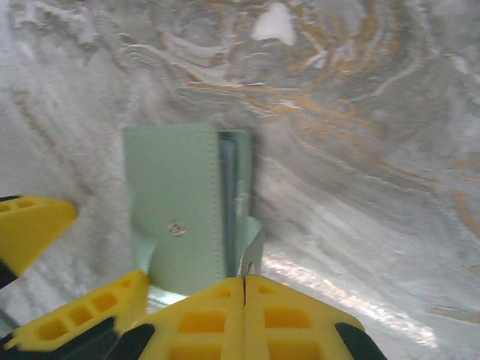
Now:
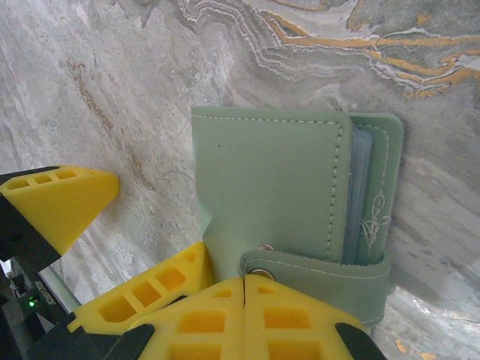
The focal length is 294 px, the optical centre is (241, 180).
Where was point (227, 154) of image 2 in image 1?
[150, 159]
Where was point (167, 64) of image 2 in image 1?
[105, 96]
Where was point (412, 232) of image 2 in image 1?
[269, 204]
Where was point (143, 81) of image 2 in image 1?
[84, 107]
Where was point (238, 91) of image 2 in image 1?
[159, 117]
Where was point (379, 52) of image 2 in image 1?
[242, 95]
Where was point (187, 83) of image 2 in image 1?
[121, 110]
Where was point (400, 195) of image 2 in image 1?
[261, 181]
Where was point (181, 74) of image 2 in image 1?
[116, 103]
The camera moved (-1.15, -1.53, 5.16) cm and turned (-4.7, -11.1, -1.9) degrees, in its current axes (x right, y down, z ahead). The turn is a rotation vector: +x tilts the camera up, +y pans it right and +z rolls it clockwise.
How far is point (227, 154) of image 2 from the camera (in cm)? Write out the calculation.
In image 1: (150, 159)
Lens distortion: small
Corrected for the turn = (150, 159) rotated by (4.7, 11.1, 1.9) degrees = (210, 134)
Disparity in y = 134 - 154 = -20 px
Pixels from centre = 134 - 180 = -46 px
Depth = (focal length · move down - pixels from centre · move ahead) / disparity = (294 · (-1.53) - (-46) · 5.16) / (-20) = (-449.82 - (-237.36)) / (-20) = -212.46 / (-20) = 10.6 cm
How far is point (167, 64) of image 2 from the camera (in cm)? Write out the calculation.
In image 1: (105, 96)
Lens distortion: small
Corrected for the turn = (105, 96) rotated by (4.7, 11.1, 1.9) degrees = (170, 72)
Disparity in y = 72 - 64 = 8 px, too small to triangulate
Depth ≈ 14.7 cm
